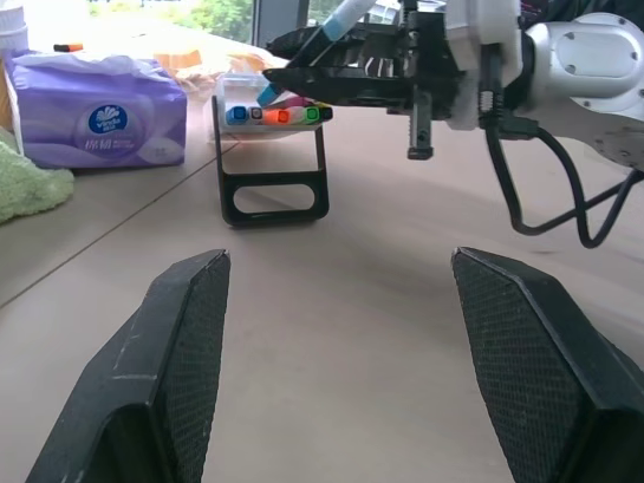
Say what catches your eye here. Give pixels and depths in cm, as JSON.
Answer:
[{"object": "pen holder", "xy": [273, 156], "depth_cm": 38.7}, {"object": "bright marker caps", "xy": [278, 115], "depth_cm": 30.2}, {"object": "soft purple tissue pack", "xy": [97, 110], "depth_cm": 31.9}]

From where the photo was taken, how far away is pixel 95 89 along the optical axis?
31.6 centimetres

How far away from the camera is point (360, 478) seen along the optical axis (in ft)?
0.648

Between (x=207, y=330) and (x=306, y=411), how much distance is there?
0.152m

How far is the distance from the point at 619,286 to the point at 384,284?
0.592 feet

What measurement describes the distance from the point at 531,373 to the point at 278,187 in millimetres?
306

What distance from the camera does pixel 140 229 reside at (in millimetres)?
307

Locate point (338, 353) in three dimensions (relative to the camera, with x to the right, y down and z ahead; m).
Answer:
(0.008, 0.060, 0.248)

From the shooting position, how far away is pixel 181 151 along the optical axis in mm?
373

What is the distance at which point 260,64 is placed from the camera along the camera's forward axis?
1.640 feet

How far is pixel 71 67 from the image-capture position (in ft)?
1.054

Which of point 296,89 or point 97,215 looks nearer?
point 296,89

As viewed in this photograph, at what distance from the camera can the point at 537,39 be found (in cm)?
25.5

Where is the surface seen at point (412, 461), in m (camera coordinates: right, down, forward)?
(0.040, 0.098, 0.208)

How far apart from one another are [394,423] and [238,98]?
221 mm

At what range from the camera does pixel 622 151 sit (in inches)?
11.01

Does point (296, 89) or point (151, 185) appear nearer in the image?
point (296, 89)

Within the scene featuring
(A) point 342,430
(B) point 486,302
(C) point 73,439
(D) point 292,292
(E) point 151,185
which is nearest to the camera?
(C) point 73,439
